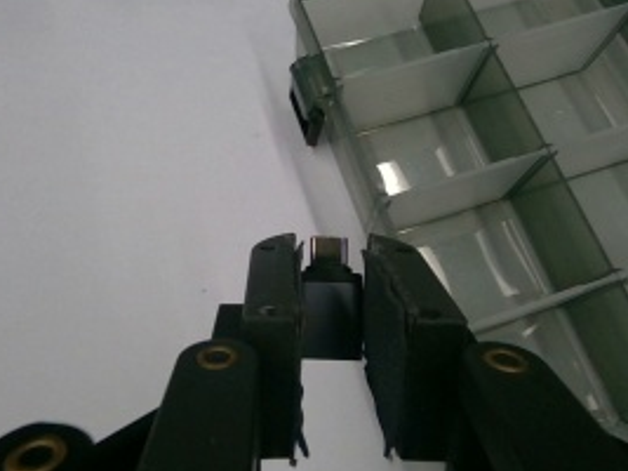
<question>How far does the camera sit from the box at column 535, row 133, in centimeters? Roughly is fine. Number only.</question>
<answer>19</answer>
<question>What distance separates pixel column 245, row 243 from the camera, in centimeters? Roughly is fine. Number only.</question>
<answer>21</answer>
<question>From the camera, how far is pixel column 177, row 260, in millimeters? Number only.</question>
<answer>209</answer>
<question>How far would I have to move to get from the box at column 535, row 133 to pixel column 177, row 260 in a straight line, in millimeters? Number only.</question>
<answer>145</answer>
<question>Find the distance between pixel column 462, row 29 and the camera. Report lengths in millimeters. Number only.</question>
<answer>216</answer>
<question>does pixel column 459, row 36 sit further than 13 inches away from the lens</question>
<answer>No</answer>
